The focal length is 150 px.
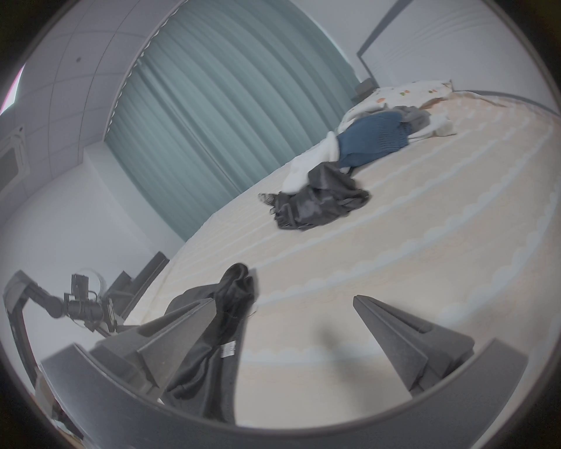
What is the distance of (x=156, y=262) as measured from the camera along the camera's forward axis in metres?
1.978

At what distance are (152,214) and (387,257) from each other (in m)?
3.047

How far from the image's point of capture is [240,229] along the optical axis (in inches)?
20.46

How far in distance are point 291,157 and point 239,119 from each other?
0.662 m

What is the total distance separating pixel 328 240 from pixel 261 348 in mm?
162

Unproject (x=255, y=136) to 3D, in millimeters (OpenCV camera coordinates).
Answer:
(-246, -888, 1387)

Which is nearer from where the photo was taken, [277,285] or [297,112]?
[277,285]

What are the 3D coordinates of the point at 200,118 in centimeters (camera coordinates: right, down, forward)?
(-85.8, -114.9, 130.9)

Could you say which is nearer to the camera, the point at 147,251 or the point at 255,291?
the point at 255,291

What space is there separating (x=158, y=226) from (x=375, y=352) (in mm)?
2989

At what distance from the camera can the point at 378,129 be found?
25.5 centimetres

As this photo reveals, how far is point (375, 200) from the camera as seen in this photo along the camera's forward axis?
0.211 meters

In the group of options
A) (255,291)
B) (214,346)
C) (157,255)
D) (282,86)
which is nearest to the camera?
(214,346)

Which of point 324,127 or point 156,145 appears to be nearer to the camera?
point 324,127

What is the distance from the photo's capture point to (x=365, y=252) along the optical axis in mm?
157

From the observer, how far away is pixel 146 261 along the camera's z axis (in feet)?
6.604

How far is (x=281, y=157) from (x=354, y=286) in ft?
5.045

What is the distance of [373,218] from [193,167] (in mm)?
2022

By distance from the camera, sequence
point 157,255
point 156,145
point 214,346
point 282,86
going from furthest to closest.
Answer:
point 157,255 > point 156,145 > point 282,86 > point 214,346

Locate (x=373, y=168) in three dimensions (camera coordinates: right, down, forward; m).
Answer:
(0.201, -0.123, 0.285)

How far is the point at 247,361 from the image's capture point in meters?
0.131

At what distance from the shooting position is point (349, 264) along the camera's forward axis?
160 mm

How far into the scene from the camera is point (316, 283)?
168mm
